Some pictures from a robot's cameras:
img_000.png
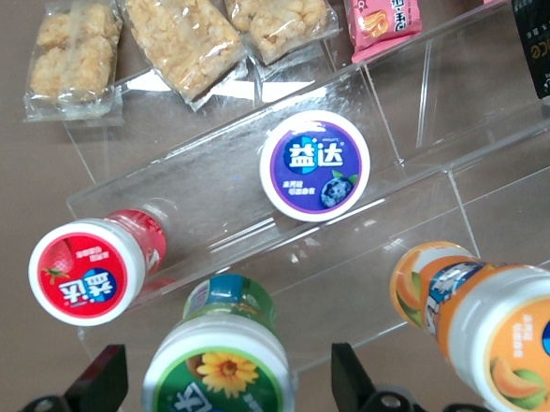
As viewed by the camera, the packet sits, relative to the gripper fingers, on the left.
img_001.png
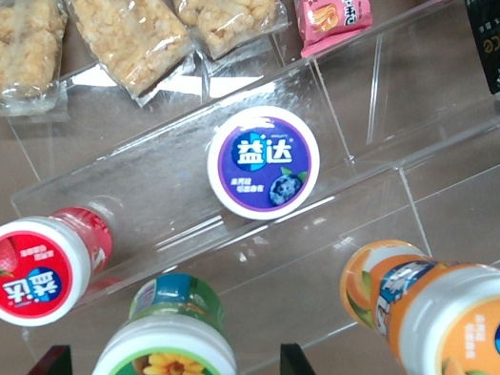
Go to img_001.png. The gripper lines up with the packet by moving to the left.
